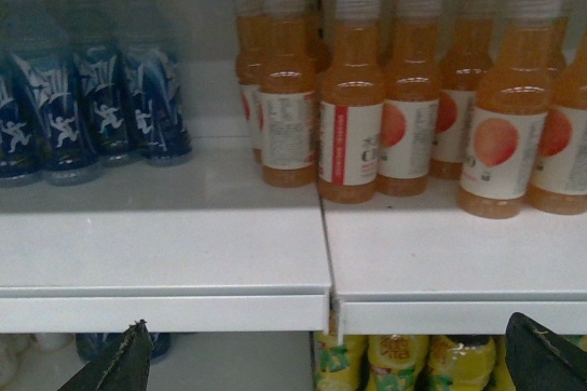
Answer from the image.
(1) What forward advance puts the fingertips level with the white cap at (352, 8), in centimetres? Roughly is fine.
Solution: 36 centimetres or so.
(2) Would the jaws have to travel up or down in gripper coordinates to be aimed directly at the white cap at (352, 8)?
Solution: In the tool frame, pointing straight at the white cap at (352, 8) requires the gripper to move up.
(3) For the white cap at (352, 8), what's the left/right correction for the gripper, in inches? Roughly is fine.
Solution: Roughly 2 inches right for the white cap at (352, 8).
